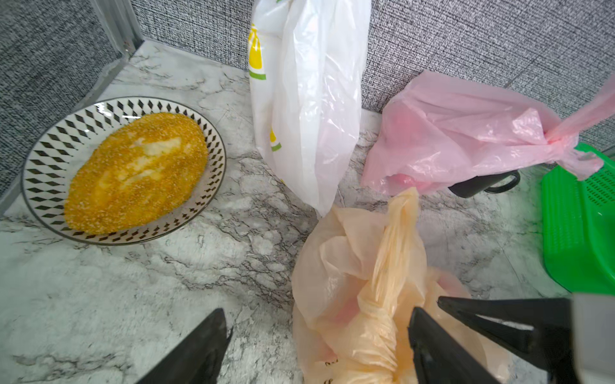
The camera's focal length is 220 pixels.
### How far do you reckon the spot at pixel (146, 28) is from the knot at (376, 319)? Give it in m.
Approximately 0.601 metres.

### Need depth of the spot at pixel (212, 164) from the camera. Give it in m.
Approximately 0.313 metres.

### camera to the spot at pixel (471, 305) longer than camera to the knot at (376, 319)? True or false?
True.

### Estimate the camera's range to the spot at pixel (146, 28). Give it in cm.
Approximately 42.0 centimetres.

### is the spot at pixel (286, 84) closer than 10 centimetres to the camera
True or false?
False.

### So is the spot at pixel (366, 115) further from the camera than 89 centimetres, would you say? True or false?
False.

